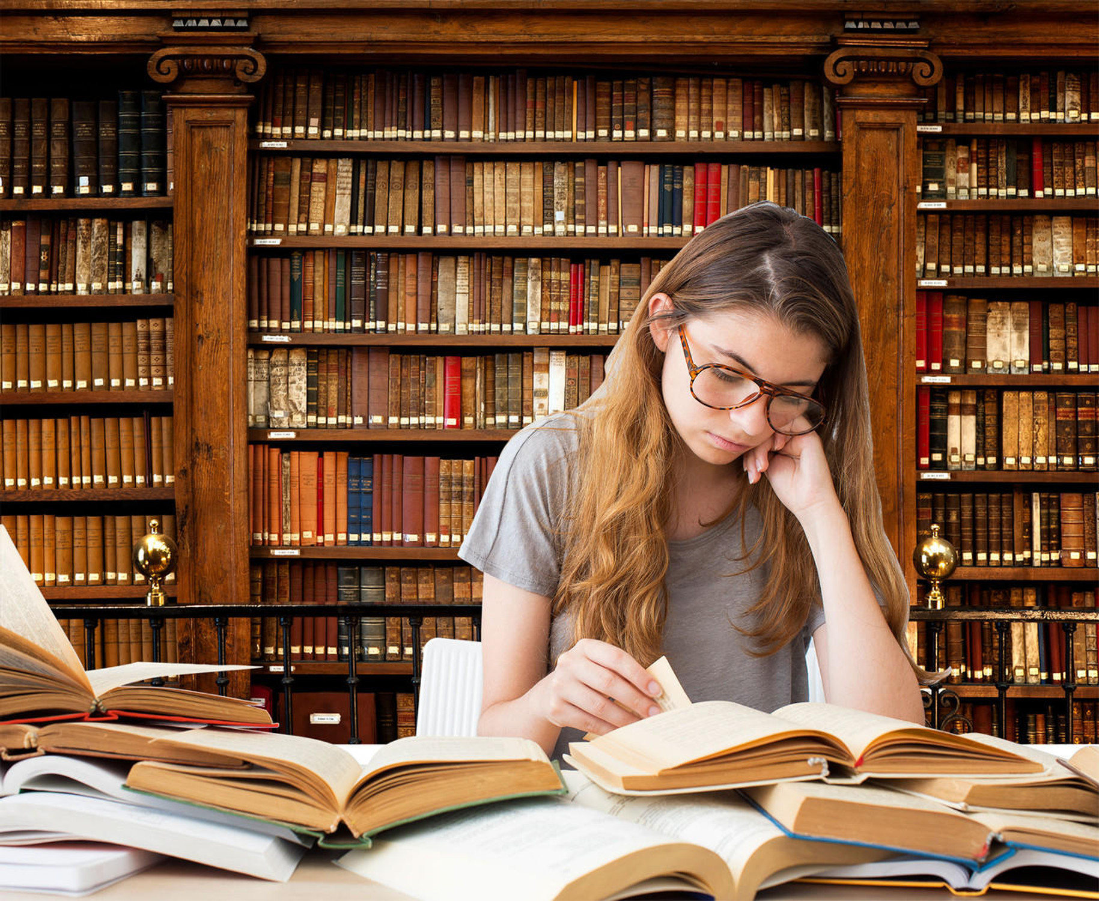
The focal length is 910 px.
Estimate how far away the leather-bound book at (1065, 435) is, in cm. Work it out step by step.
Endpoints: (1066, 391), (1065, 470)
Actual span ≈ 25.6 cm
Span in the image = √((1066 − 1065)² + (470 − 391)²) = 79 px
Distance = focal length × actual span ÷ span in the image = 910 × 25.6 ÷ 79 = 294.9 cm
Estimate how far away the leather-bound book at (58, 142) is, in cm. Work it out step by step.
Endpoints: (59, 98), (59, 198)
Actual span ≈ 32.4 cm
Span in the image = 198 − 98 = 100 px
Distance = focal length × actual span ÷ span in the image = 910 × 32.4 ÷ 100 = 294.8 cm
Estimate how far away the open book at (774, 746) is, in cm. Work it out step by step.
Endpoints: (585, 773), (1012, 752)
Actual span ≈ 28.7 cm
Span in the image = √((1012 − 585)² + (773 − 752)²) = 428 px
Distance = focal length × actual span ÷ span in the image = 910 × 28.7 ÷ 428 = 61.0 cm
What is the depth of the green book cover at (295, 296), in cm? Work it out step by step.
Endpoints: (296, 251), (296, 331)
Actual span ≈ 26.2 cm
Span in the image = 331 − 251 = 80 px
Distance = focal length × actual span ÷ span in the image = 910 × 26.2 ÷ 80 = 298.0 cm
